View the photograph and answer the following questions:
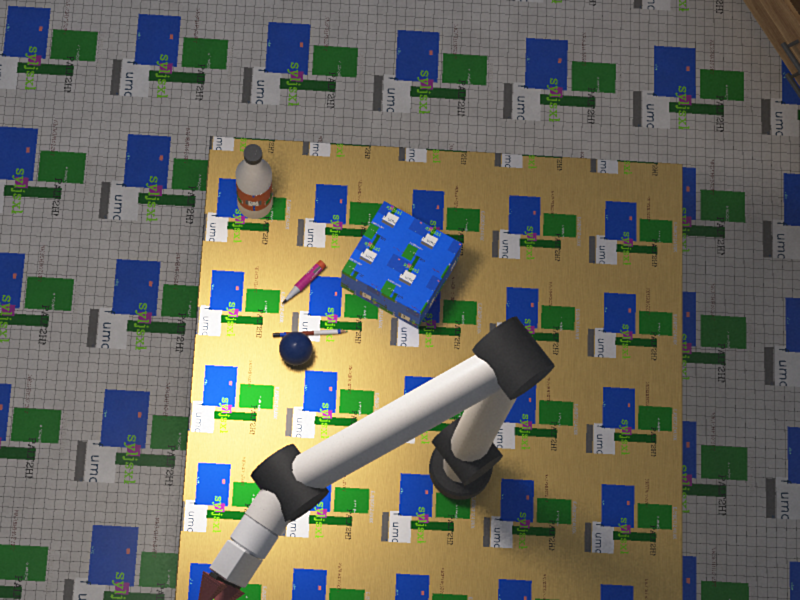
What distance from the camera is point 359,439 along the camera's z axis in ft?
9.480

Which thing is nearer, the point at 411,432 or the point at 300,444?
the point at 411,432

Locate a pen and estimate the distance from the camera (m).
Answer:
(312, 332), 3.449 m

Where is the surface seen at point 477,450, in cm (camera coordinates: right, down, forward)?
(11.9, 23.1, 315.9)

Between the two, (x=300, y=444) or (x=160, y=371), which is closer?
(x=300, y=444)

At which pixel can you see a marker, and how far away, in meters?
(306, 279), 3.469 meters

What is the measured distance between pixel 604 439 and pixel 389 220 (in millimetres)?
512

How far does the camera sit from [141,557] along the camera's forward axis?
157.70 inches

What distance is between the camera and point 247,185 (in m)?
3.375

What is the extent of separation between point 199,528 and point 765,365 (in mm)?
1387

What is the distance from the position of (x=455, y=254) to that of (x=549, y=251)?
19.3 centimetres

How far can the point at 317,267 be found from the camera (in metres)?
3.476

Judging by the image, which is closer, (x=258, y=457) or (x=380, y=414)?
(x=380, y=414)

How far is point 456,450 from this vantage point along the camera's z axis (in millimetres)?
3206

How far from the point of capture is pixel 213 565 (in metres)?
2.909

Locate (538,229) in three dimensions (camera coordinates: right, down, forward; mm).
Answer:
(238, -121, 3536)

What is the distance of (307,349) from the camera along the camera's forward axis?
3.398m

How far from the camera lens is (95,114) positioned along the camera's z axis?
4.282 m

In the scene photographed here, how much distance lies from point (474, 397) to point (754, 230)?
1.603 m
